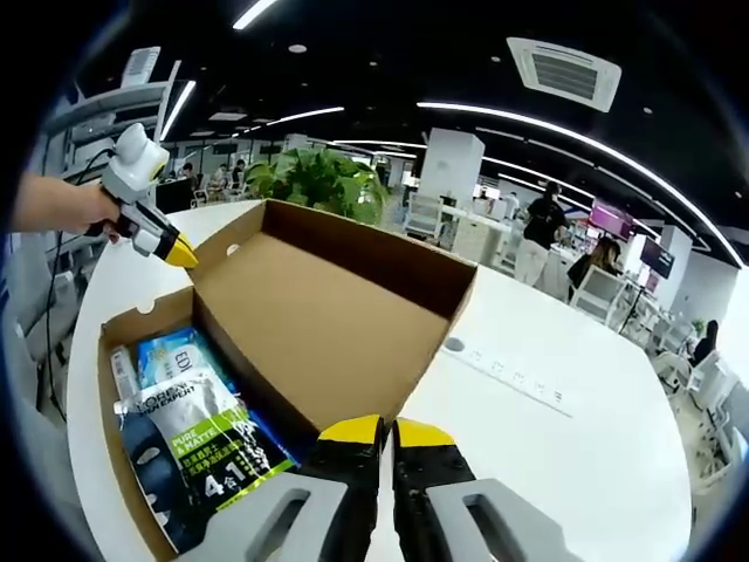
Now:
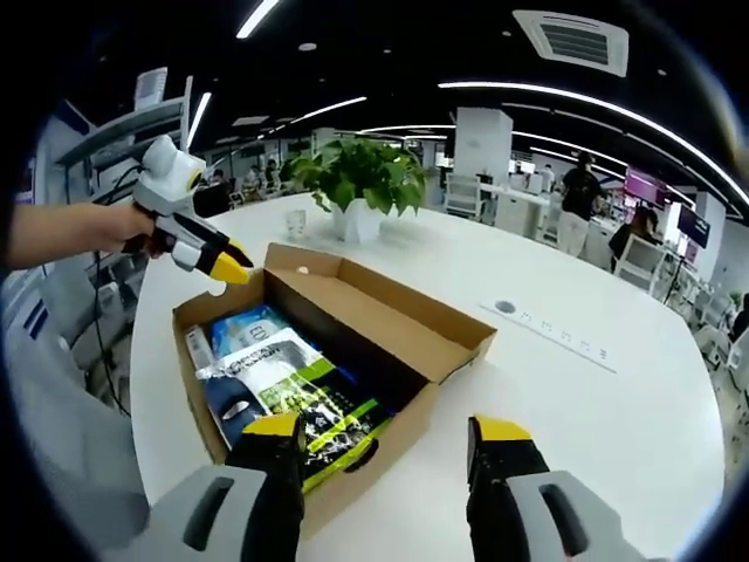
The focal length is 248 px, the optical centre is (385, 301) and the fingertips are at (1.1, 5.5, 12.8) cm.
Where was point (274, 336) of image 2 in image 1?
[194, 370]
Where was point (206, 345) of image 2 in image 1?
[130, 370]
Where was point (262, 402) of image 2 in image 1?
[173, 451]
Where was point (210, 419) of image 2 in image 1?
[125, 462]
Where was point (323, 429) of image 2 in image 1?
[232, 491]
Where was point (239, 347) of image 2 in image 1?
[163, 375]
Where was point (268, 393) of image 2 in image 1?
[179, 441]
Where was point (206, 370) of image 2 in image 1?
[123, 403]
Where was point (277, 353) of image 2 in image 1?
[192, 392]
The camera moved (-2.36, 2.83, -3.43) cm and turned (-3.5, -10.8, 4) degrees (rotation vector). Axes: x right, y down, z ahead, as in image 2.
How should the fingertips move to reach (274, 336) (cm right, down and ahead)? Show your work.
Match in image 1: (194, 370)
Lens distortion: too large to triangulate
Depth by eye ≈ 24.5 cm
Right of the camera ≈ -11.9 cm
Down from the camera ≈ 3.8 cm
From the fingertips = (right, down, depth) − fingertips = (-11.9, 3.8, 24.5) − (1.1, 5.5, 12.8) = (-13.0, -1.7, 11.7) cm
Would closing now pinch that exact spot? no
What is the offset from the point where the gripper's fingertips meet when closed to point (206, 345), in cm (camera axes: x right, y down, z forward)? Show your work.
Match in image 1: (130, 370)
Lens distortion: too large to triangulate
Depth by eye ≈ 23.6 cm
Right of the camera ≈ -21.3 cm
Down from the camera ≈ 5.3 cm
From the fingertips = (right, down, depth) − fingertips = (-21.3, 5.3, 23.6) − (1.1, 5.5, 12.8) = (-22.4, -0.2, 10.8) cm
Would closing now pinch that exact spot? no
